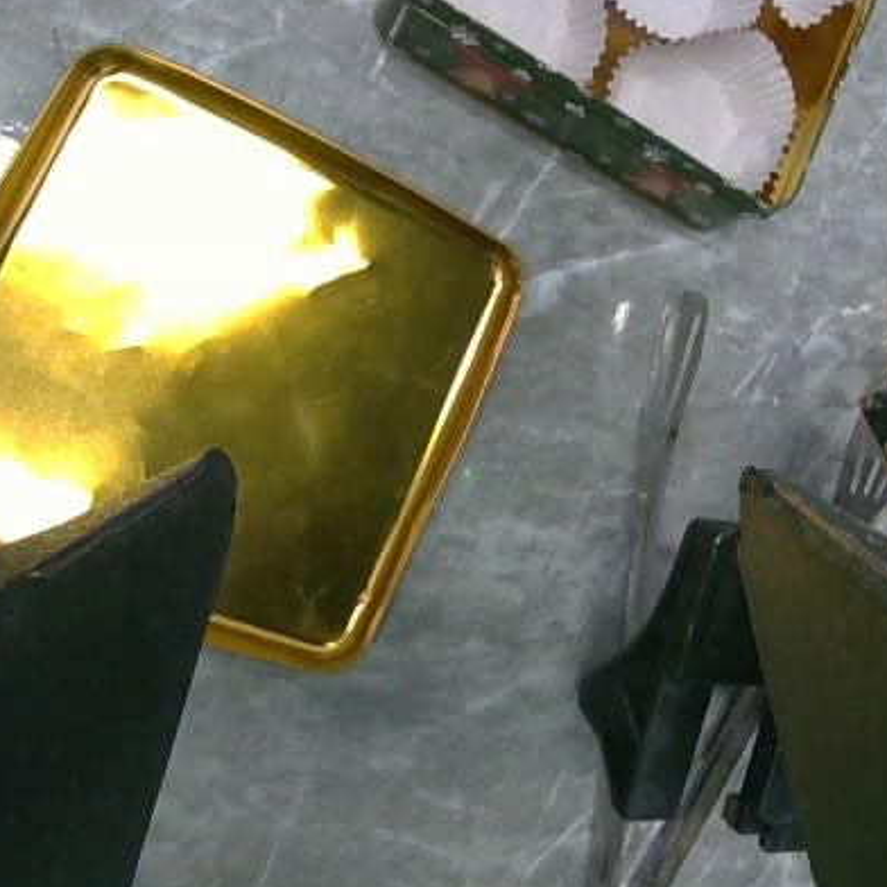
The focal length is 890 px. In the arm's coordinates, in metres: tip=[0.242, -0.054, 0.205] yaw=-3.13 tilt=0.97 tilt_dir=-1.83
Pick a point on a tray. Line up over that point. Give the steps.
Tray: pixel (186, 279)
Going straight down, the gripper lands at: (312, 438)
Gap right in the picture ≈ -0.046 m
Gap up in the picture ≈ 0.056 m
Picture right, in the arm's axes = (cos(yaw), sin(yaw)) = (cos(-3.13), sin(-3.13)) = (-1.000, -0.012)
Picture up, in the arm's axes = (-sin(yaw), cos(yaw)) = (0.012, -1.000)
Move = gap right · picture right + gap up · picture up = -0.046 · (-1.000, -0.012) + 0.056 · (0.012, -1.000) = (0.047, -0.055) m
Target = tip + move = (0.242, -0.054) + (0.047, -0.055) = (0.289, -0.109) m
Distance to move = √(0.047² + (-0.055)²) = 0.072 m
Already lined up (within 0.02 m)? 0.072 ≥ 0.02, so no
